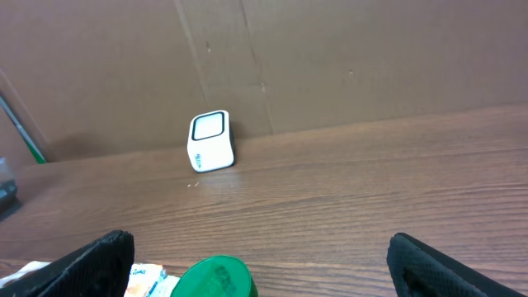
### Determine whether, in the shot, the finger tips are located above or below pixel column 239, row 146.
below

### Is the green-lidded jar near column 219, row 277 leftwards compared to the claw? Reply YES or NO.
YES

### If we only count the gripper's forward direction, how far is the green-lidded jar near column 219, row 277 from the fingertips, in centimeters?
7.0

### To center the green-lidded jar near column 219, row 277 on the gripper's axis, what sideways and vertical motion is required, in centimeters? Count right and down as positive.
-3.2, 10.2

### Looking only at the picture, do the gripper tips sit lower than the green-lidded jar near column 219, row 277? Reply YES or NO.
NO

